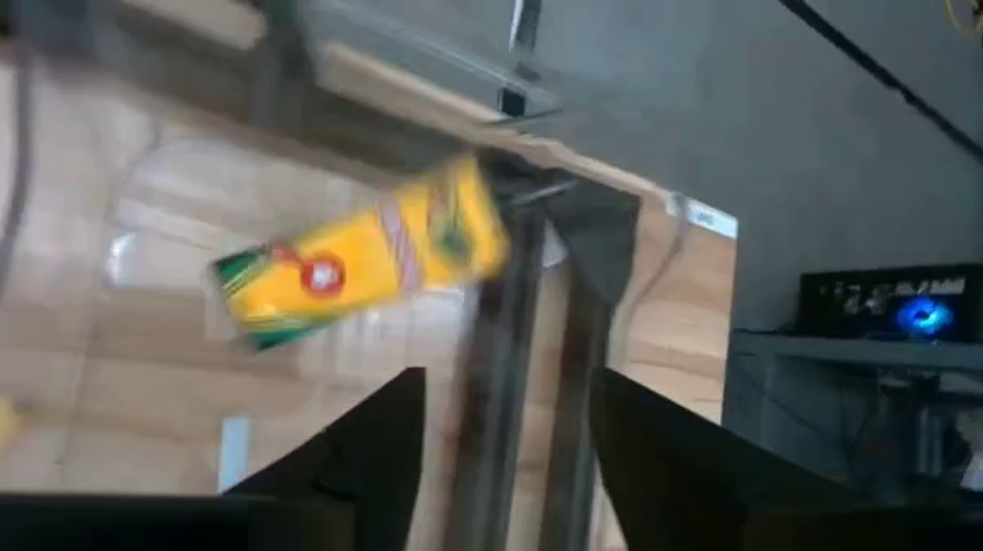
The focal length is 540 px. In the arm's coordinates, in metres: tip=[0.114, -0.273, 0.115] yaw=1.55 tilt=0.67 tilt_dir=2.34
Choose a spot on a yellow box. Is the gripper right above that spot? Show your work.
Yellow box: at (358, 255)
Going straight down, the gripper lands at: (334, 368)
Offset right in the picture ≈ -0.002 m
Offset up in the picture ≈ 0.043 m
Picture right, in the arm's axes = (cos(yaw), sin(yaw)) = (cos(1.55), sin(1.55)) = (0.021, 1.000)
Picture up, in the arm's axes = (-sin(yaw), cos(yaw)) = (-1.000, 0.021)
Move = offset right × picture right + offset up × picture up = -0.002 × (0.021, 1.000) + 0.043 × (-1.000, 0.021) = (-0.043, -0.001) m
Target = tip + move = (0.114, -0.273) + (-0.043, -0.001) = (0.071, -0.274) m
Distance to move = √((-0.043)² + (-0.001)²) = 0.043 m
Lined up (within 0.02 m)? 0.043 ≥ 0.02, so no
